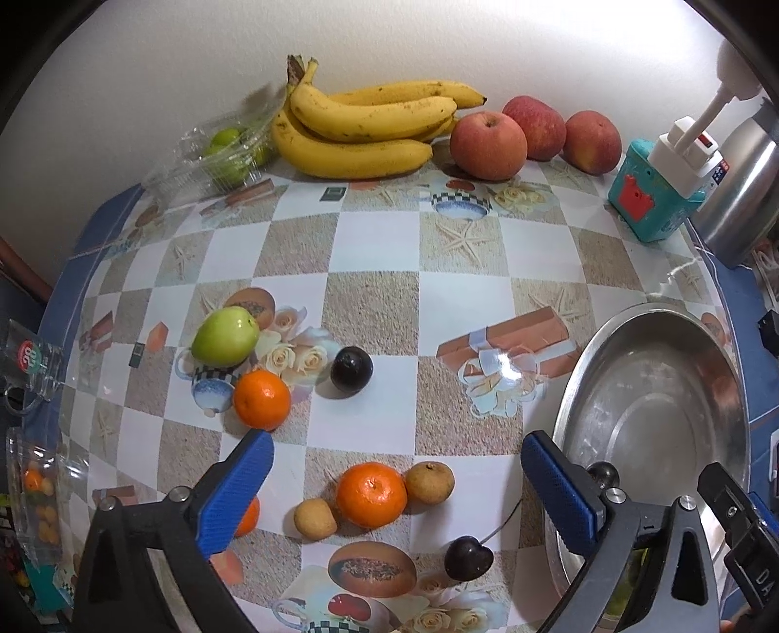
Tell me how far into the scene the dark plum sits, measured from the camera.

16.8 cm

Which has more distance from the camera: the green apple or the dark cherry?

the green apple

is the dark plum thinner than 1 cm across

nope

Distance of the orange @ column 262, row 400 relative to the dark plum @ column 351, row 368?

5.5 cm

